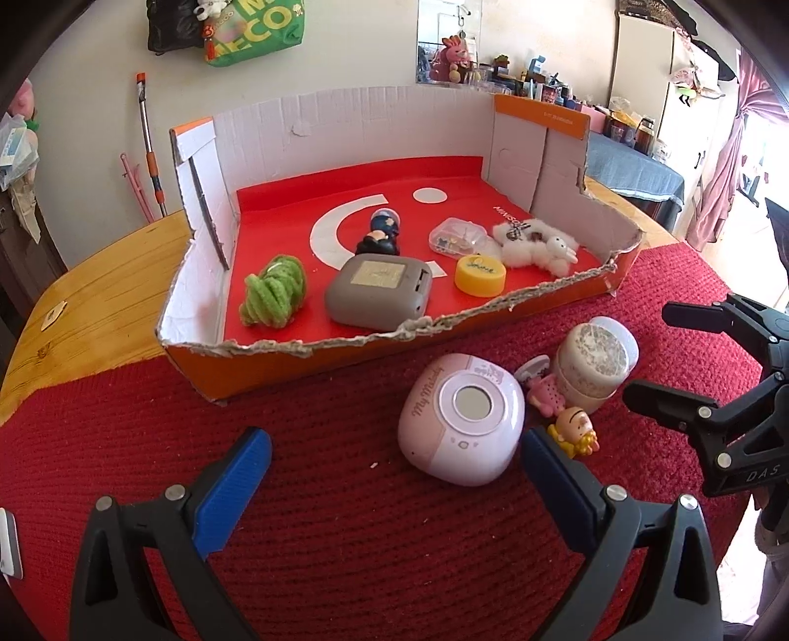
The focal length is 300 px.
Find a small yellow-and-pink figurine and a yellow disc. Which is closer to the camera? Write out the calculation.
Small yellow-and-pink figurine: at (575, 432), depth ≈ 9.3 cm
Yellow disc: at (480, 275), depth ≈ 14.4 cm
Compare the depths: 9.3 < 14.4
Closer: small yellow-and-pink figurine
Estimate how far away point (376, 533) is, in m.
0.09
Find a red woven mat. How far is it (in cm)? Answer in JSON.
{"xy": [345, 543], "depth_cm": 8.4}
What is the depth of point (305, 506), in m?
0.09
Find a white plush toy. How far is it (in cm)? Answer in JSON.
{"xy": [538, 244], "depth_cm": 16.0}
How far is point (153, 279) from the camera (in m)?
0.18
